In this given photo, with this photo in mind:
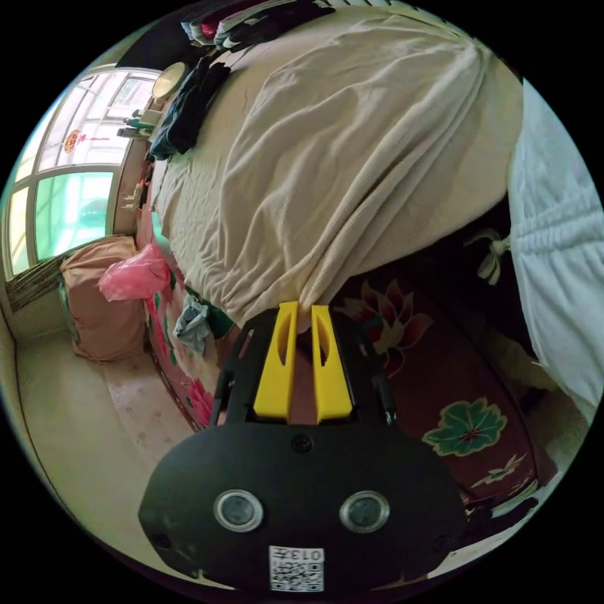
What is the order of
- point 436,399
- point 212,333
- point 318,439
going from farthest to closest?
point 212,333, point 436,399, point 318,439

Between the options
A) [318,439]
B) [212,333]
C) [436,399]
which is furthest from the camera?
[212,333]

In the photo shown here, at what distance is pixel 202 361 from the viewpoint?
557mm

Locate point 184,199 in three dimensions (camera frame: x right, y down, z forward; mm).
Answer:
(-258, -230, 285)

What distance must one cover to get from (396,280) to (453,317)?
9.2cm

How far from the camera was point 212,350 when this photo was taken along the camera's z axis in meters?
0.48

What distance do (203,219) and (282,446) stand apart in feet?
1.09

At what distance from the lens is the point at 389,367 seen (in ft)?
0.73

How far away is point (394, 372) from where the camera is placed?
220mm

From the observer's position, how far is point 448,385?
0.613 feet

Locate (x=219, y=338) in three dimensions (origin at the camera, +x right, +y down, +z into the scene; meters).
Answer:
(-0.225, 0.082, 0.432)

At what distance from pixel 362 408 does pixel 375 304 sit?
17.6 centimetres

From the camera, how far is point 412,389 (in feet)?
0.69

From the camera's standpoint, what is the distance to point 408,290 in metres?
0.20

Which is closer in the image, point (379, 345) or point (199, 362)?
point (379, 345)

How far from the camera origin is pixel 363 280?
8.71 inches

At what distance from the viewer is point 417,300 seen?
19.6cm

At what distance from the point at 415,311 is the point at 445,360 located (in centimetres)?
8.3

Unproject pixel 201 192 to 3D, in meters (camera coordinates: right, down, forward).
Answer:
(-0.188, -0.206, 0.248)

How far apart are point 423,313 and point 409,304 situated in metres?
0.02

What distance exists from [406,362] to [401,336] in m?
0.04

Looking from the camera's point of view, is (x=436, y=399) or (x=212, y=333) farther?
(x=212, y=333)

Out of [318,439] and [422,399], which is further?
[422,399]
